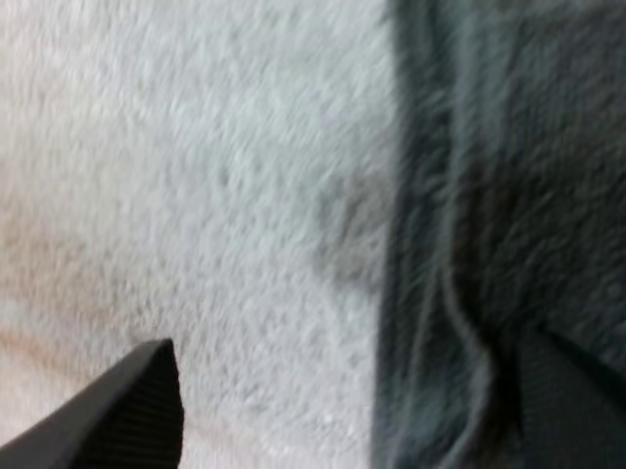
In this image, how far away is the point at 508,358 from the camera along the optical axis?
0.149 meters

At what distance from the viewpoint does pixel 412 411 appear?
0.542 feet

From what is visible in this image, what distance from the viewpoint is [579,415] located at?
10.6cm

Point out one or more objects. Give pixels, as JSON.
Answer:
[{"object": "towel", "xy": [508, 176]}]

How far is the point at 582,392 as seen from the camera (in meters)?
0.105
